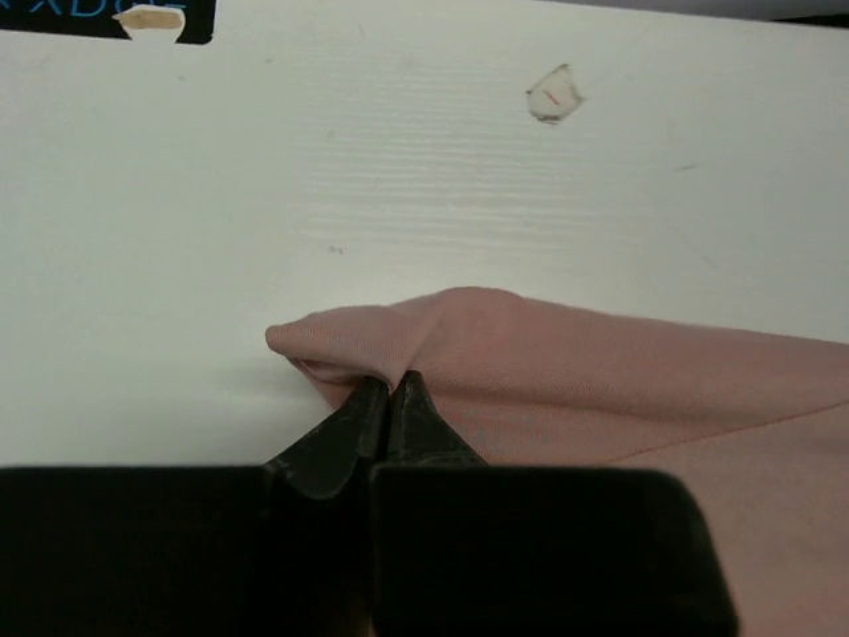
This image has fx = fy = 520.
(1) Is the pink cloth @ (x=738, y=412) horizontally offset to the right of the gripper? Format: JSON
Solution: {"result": true}
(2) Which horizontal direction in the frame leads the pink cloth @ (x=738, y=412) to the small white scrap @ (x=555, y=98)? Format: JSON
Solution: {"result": "left"}
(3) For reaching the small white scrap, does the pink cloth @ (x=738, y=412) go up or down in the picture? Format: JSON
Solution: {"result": "up"}
